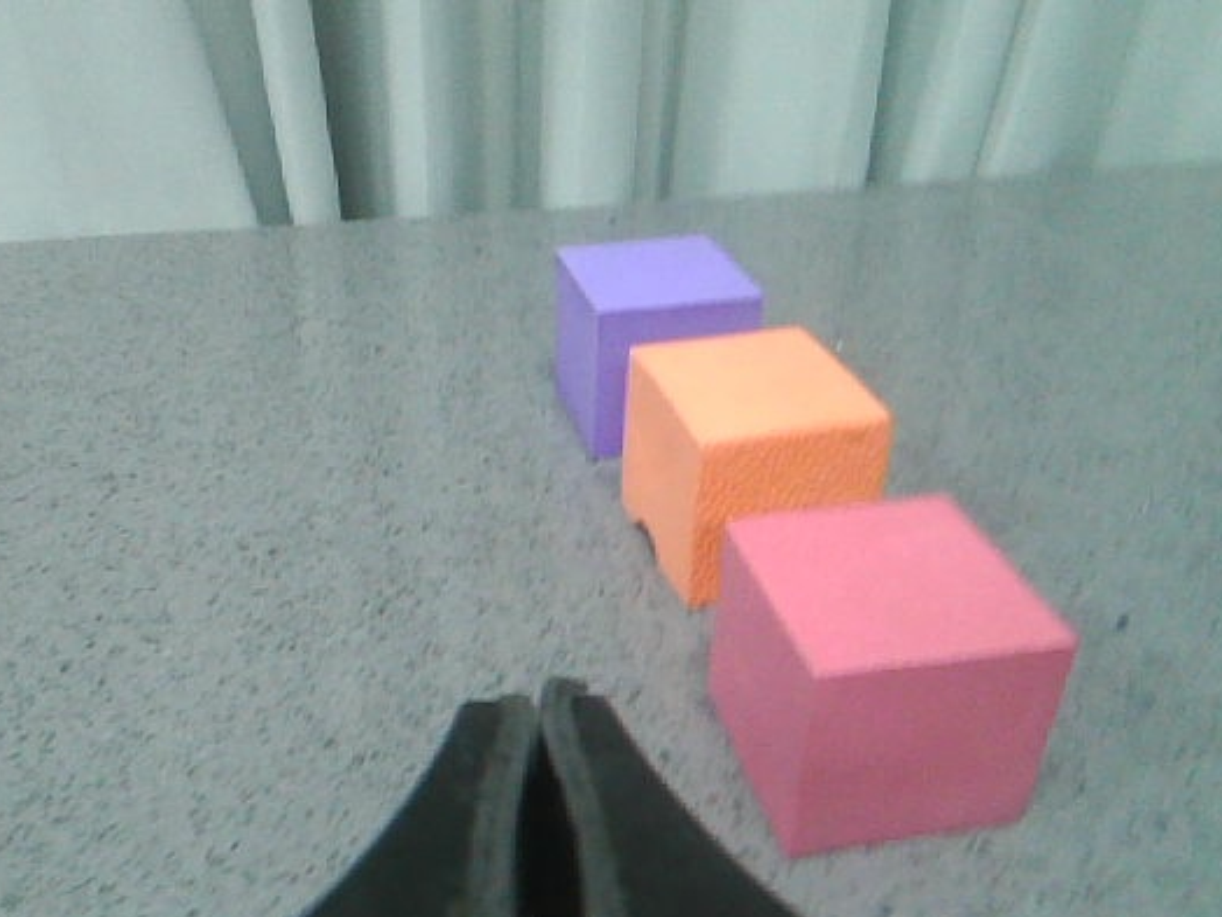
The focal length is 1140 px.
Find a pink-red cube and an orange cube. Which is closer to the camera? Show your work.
Pink-red cube: at (889, 666), depth ≈ 23.9 cm
Orange cube: at (754, 421), depth ≈ 32.3 cm
Comparison: 23.9 < 32.3
Closer: pink-red cube
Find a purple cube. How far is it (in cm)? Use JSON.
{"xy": [626, 292], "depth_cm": 39.9}
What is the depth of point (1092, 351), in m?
0.489
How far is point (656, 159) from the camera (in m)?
0.682
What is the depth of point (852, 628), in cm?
24.9
